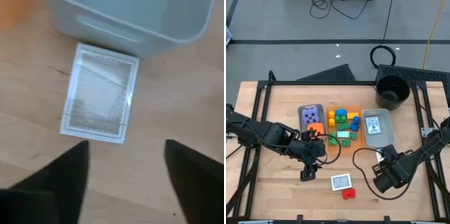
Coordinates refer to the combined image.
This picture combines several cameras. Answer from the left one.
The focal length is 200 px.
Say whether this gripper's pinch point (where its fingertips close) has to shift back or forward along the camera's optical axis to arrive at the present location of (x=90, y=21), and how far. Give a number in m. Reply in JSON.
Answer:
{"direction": "forward", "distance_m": 0.049}

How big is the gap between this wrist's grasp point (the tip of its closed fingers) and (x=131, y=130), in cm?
13.2

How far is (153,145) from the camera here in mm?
248

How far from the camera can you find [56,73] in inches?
8.59

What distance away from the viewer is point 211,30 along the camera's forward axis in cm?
26.7

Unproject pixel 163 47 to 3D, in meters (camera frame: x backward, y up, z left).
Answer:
(-0.180, 0.057, -0.046)

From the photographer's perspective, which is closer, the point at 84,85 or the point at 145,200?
the point at 84,85

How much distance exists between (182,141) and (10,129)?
20.3cm

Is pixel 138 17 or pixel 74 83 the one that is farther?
pixel 138 17

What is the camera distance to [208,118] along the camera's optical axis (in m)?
0.27

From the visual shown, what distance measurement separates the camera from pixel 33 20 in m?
0.21

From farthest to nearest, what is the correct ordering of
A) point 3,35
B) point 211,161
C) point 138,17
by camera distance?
point 138,17, point 3,35, point 211,161

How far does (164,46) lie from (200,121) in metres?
0.13

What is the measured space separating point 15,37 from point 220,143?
0.922 ft

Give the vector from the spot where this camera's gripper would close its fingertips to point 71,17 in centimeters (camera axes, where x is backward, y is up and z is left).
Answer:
(-5.4, 9.6, 4.1)

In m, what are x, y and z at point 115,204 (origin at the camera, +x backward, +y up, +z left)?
(-0.236, -0.109, -0.004)

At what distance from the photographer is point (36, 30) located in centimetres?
21.3

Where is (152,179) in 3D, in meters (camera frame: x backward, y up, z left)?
(-0.248, -0.083, -0.050)

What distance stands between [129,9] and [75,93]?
0.12m

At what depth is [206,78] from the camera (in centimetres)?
26.6

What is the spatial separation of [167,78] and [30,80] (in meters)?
0.16

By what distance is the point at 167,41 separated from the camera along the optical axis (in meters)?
0.16

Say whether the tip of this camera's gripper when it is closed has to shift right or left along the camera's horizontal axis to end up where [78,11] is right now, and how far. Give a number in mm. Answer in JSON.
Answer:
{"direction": "left", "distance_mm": 33}

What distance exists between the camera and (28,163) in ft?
0.69

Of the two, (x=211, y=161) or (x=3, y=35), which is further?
(x=3, y=35)

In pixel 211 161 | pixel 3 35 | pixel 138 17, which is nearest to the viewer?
pixel 211 161

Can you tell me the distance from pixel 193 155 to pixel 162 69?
18.3 centimetres
